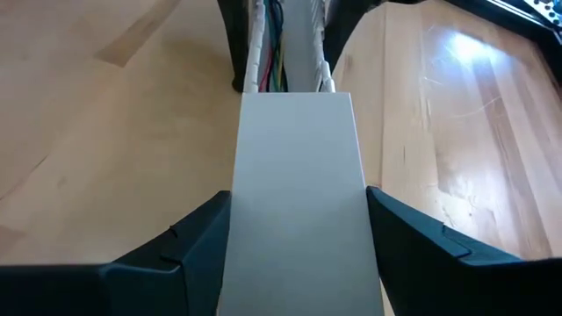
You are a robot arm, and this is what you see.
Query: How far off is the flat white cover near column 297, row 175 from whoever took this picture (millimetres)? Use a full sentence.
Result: The estimated depth of the flat white cover near column 297, row 175 from the camera is 98 millimeters.
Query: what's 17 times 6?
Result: 102
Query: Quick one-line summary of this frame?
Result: Dark gripper fingers sit on either side of a plain pale grey, flat-faced piece above a light wooden surface.
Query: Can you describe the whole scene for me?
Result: Two dark gripper fingers reach in from the bottom corners, with a smooth pale grey piece between them. Beyond it is a whitish open channel with coloured wires inside and dark parts on both sides. The surface underneath is light wood with a bright reflection at the upper right.
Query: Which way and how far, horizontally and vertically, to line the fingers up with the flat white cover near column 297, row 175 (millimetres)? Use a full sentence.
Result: In the wrist camera view, aligning the jaws with the flat white cover near column 297, row 175 takes a move of 5 millimeters left and 16 millimeters up.
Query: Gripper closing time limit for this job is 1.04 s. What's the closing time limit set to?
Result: 1.04 s
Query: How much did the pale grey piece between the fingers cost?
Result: Can't tell its price from a photo.
